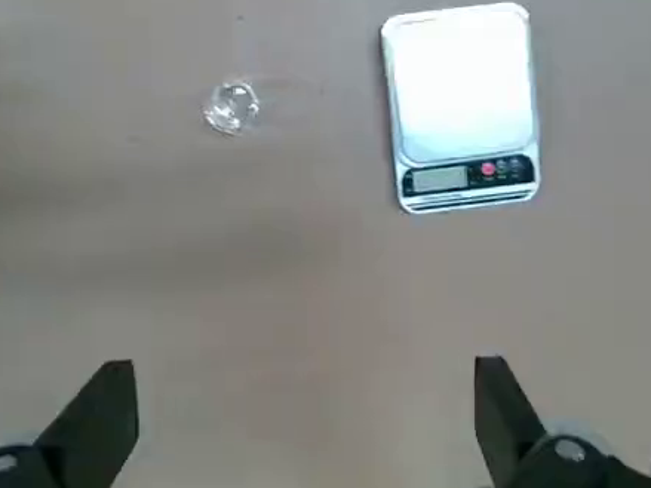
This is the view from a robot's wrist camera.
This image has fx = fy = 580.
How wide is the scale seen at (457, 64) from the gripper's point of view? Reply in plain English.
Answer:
My estimate is 5.6 inches.
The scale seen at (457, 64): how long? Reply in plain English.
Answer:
About 7.9 inches, I think.
